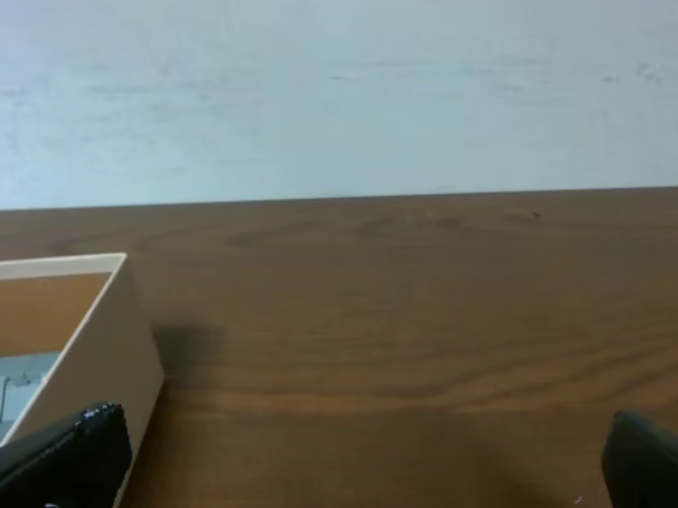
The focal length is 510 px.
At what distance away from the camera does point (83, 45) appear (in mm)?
532

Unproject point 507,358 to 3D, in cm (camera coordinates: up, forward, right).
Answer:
(-7.5, 35.6, 12.1)

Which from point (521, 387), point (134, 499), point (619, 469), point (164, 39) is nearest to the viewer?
point (619, 469)

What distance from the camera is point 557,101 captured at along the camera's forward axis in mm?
546

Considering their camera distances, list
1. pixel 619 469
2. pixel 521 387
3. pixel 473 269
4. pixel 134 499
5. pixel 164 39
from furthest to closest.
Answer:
pixel 164 39 → pixel 473 269 → pixel 521 387 → pixel 134 499 → pixel 619 469

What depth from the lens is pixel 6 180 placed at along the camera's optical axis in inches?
24.19

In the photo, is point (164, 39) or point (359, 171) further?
point (359, 171)

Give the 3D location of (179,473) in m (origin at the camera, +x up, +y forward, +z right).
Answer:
(-0.127, 0.292, -0.092)

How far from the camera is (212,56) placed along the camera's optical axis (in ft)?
1.745

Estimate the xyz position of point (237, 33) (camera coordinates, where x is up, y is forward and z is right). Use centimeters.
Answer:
(22.4, 51.9, -10.3)

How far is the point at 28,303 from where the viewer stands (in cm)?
31.3

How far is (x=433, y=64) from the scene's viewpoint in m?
0.530

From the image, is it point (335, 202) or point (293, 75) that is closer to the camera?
point (293, 75)

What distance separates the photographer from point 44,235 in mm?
573

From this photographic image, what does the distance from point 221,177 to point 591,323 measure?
16.79 inches

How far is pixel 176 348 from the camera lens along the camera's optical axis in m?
0.389

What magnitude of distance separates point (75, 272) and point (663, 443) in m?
0.305

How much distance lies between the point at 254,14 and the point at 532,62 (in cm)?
29.2

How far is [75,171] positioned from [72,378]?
1.476ft

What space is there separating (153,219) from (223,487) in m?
0.385

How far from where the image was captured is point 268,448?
0.303 m

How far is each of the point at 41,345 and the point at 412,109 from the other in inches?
16.37
